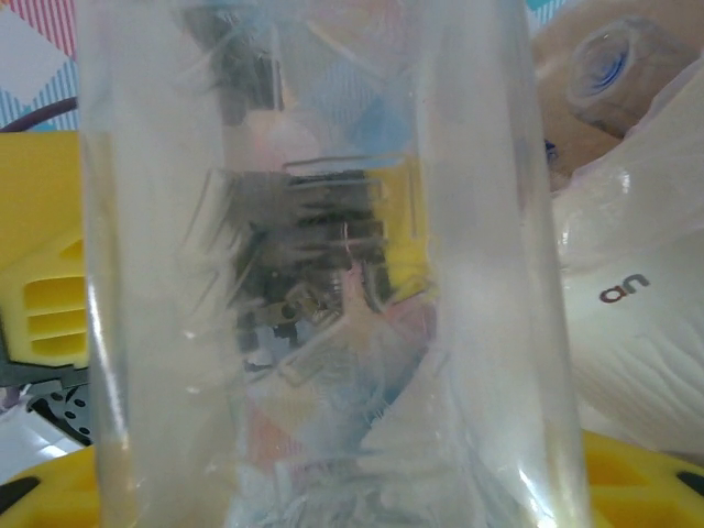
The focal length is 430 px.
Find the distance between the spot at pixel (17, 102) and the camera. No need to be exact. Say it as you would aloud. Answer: Forty-nine centimetres.
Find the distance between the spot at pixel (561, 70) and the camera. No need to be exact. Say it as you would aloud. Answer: Twenty-six centimetres.
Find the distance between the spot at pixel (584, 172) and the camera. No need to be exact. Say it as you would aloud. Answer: Eighteen centimetres.
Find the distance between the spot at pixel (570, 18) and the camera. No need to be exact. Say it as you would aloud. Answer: Thirty-two centimetres.
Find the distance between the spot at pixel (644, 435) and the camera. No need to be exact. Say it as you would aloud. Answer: Thirty-five centimetres.
